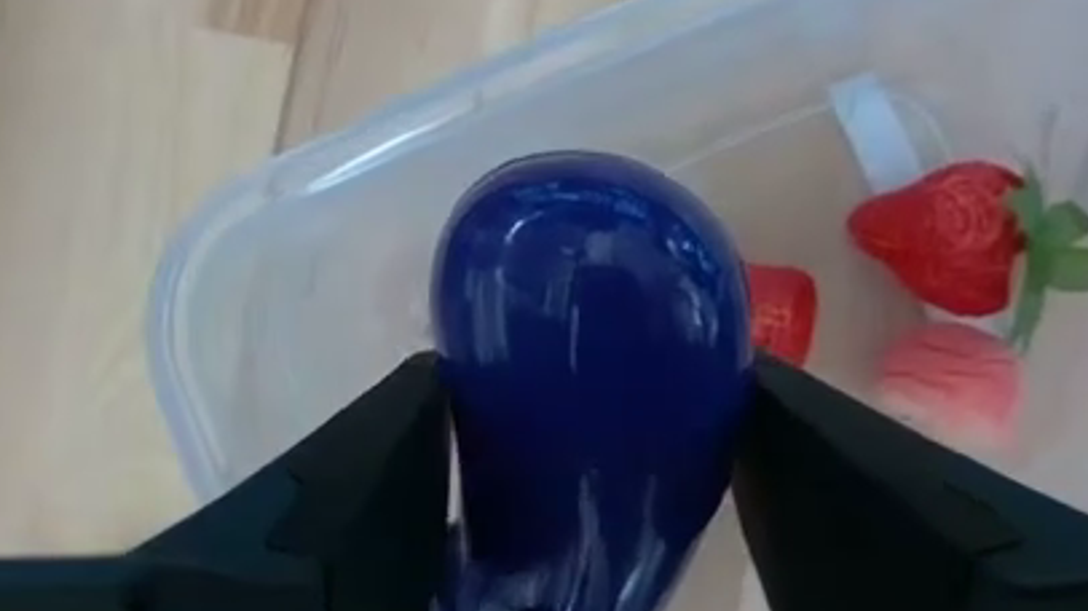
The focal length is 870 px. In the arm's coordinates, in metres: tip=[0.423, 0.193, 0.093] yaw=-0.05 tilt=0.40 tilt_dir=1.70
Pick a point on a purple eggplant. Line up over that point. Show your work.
Purple eggplant: pixel (590, 349)
Where the gripper would land: (582, 387)
Error right in the image: about 0.001 m
Error up in the image: about 0.006 m
Image right, in the arm's axes = (cos(yaw), sin(yaw)) = (cos(-0.05), sin(-0.05)) = (0.999, -0.050)
Image up, in the arm's axes = (-sin(yaw), cos(yaw)) = (0.050, 0.999)
Move = error right * image right + error up * image up = 0.001 * (0.999, -0.050) + 0.006 * (0.050, 0.999) = (0.001, 0.006) m
New position = tip + move = (0.423, 0.193) + (0.001, 0.006) = (0.424, 0.199) m
Length of the move = sqrt(0.001^2 + 0.006^2) = 0.006 m
Lined up already (within 0.02 m)? 0.006 < 0.02, so yes
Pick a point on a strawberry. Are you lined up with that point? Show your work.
Strawberry: pixel (955, 239)
Where the gripper would land: (582, 387)
Error right in the image: about 0.075 m
Error up in the image: about 0.021 m
Image right, in the arm's axes = (cos(yaw), sin(yaw)) = (cos(-0.05), sin(-0.05)) = (0.999, -0.050)
Image up, in the arm's axes = (-sin(yaw), cos(yaw)) = (0.050, 0.999)
Move = error right * image right + error up * image up = 0.075 * (0.999, -0.050) + 0.021 * (0.050, 0.999) = (0.076, 0.017) m
New position = tip + move = (0.423, 0.193) + (0.076, 0.017) = (0.499, 0.210) m
Length of the move = sqrt(0.076^2 + 0.017^2) = 0.078 m
Lined up (within 0.02 m)? 0.078 >= 0.02, so no
